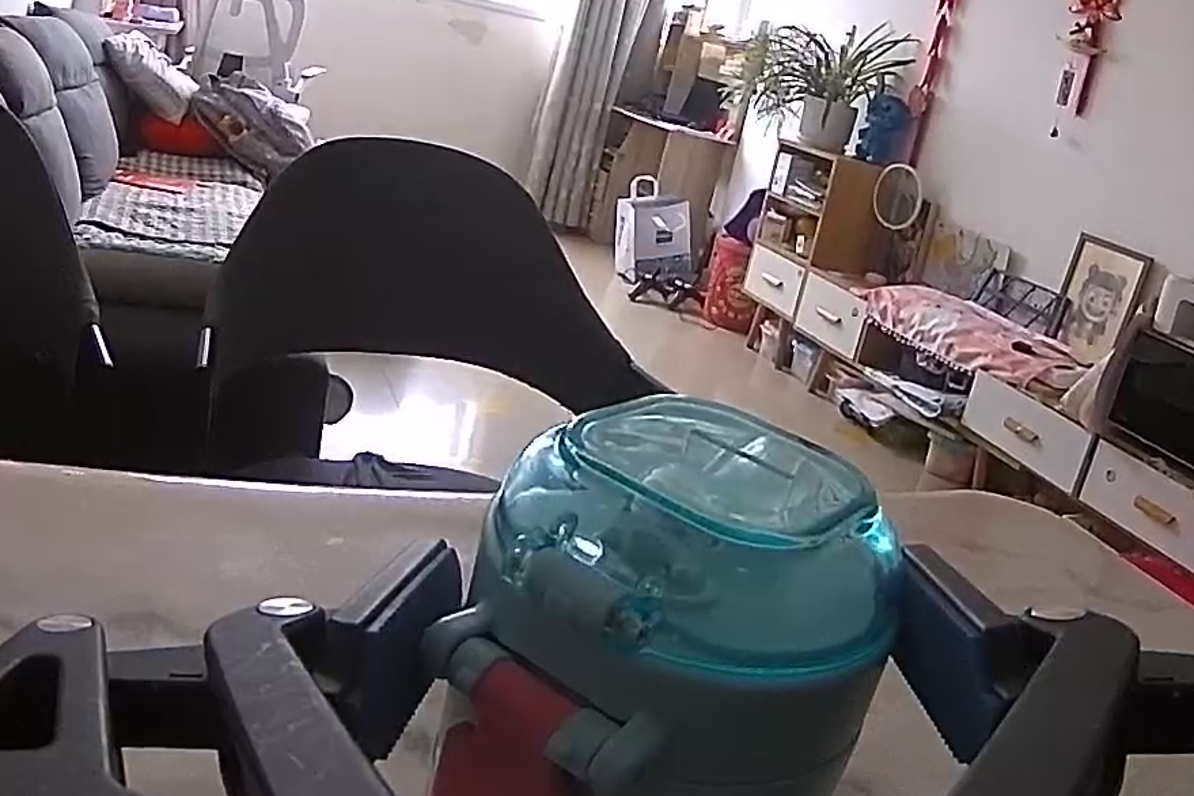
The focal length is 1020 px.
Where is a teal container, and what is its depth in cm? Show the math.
Pixel: (683, 561)
Endpoints: (483, 614), (895, 621)
Apparent span = sqrt((895 - 483)^2 + (621 - 614)^2) = 412 px
Physical span ≈ 5.1 cm
Depth = focal length * physical span / apparent span = 1020 * 5.1 / 412 = 12.6 cm
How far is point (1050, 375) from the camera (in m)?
2.53
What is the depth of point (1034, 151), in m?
2.92
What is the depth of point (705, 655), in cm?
11.0
